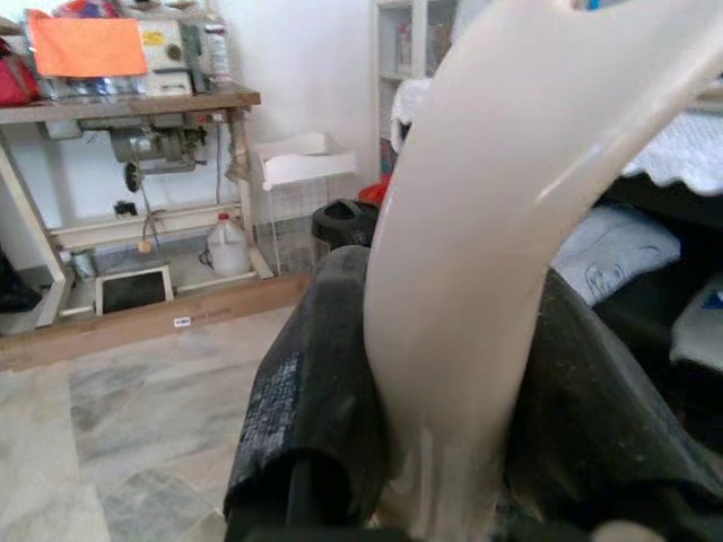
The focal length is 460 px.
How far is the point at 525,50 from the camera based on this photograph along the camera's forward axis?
6.2 centimetres

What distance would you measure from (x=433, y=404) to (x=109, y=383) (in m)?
1.413

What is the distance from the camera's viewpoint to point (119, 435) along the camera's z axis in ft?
3.551

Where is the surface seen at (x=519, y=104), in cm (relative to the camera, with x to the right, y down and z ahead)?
(2.1, -2.1, 6.2)

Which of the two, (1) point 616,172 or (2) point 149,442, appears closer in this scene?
(1) point 616,172

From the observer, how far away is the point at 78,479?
983 mm

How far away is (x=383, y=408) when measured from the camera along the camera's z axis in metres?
0.060

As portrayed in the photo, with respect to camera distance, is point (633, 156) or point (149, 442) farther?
point (149, 442)

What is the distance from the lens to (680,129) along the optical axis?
67.3 centimetres

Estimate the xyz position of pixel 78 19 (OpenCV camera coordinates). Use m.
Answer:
(-0.743, -0.638, 1.209)

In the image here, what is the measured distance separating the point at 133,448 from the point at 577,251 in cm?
103.6

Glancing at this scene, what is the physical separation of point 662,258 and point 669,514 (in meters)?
0.877

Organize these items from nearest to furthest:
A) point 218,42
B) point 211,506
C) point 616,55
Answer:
point 616,55 → point 211,506 → point 218,42

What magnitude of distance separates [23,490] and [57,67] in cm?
104.6

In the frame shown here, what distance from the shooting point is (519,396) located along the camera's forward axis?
63 millimetres

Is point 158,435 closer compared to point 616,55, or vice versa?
point 616,55

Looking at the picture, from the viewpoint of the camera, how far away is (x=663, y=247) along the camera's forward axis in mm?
795

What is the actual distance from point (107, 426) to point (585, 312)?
1287mm

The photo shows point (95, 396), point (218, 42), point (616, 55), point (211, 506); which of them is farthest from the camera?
point (218, 42)

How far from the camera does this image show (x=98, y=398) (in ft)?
3.922

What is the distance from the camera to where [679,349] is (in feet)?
2.169

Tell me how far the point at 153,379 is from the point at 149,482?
0.338 meters

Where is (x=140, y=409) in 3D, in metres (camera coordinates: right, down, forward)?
(-0.558, 0.373, 1.157)
